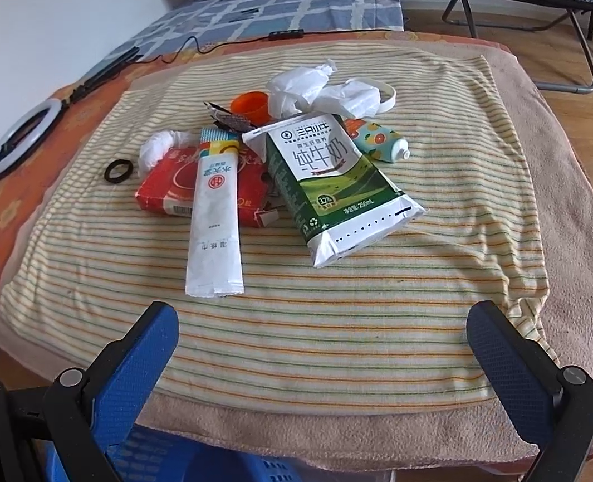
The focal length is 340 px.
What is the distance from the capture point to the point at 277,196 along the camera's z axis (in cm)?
27.7

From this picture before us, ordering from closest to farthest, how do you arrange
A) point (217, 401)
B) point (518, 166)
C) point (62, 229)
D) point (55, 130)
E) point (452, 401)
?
point (452, 401)
point (217, 401)
point (518, 166)
point (62, 229)
point (55, 130)

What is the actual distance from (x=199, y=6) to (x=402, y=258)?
1320mm

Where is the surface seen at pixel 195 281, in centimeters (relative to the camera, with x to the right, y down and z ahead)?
(-7.0, 2.9, 23.0)

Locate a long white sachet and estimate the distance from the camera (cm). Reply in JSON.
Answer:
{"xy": [213, 223], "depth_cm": 25.4}

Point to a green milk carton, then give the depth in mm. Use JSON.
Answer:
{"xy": [337, 191], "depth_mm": 249}

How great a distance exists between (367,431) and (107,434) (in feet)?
0.52

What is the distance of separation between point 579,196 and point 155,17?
154.5 centimetres

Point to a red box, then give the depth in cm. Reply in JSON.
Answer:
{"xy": [165, 191], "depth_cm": 30.0}

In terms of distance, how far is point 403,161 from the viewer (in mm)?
299

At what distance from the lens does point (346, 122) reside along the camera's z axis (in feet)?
1.07

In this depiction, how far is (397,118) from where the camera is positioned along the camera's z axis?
33.0cm

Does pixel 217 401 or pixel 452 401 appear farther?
pixel 217 401

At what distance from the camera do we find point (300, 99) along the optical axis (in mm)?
292

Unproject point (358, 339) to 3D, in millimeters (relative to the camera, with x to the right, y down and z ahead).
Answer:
(39, 64, 215)

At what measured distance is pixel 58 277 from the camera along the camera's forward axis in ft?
0.97

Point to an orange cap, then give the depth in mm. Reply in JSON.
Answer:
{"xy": [250, 105], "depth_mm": 380}

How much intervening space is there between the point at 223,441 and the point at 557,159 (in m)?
0.39

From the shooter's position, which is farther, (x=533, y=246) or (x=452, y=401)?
(x=533, y=246)

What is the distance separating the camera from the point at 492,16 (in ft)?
4.08

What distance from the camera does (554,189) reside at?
0.822ft
